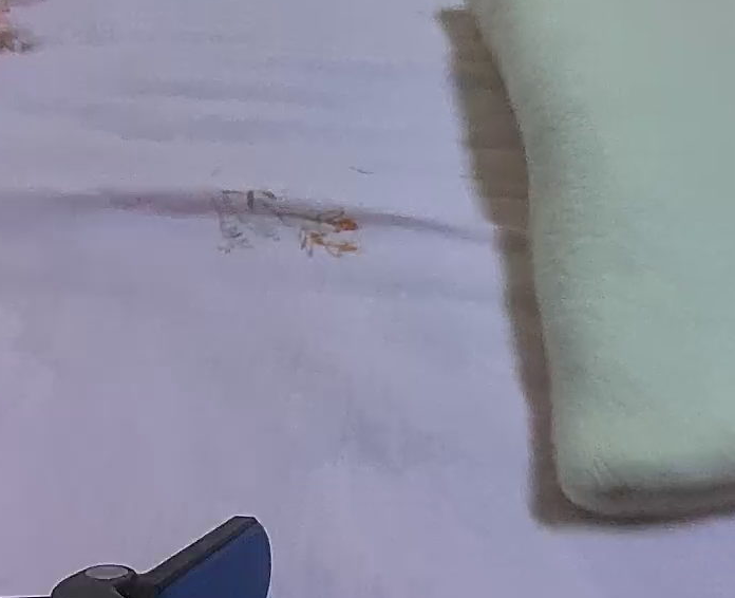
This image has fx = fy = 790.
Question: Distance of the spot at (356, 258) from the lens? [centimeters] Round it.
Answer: 22 centimeters.

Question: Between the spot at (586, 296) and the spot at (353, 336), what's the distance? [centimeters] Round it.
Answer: 6 centimeters.

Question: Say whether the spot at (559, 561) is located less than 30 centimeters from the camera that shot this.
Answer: Yes.

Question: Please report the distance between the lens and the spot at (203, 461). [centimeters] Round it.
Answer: 18 centimeters.

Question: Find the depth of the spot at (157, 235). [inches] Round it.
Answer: 9 inches.

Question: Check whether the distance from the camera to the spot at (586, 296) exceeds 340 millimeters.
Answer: No.

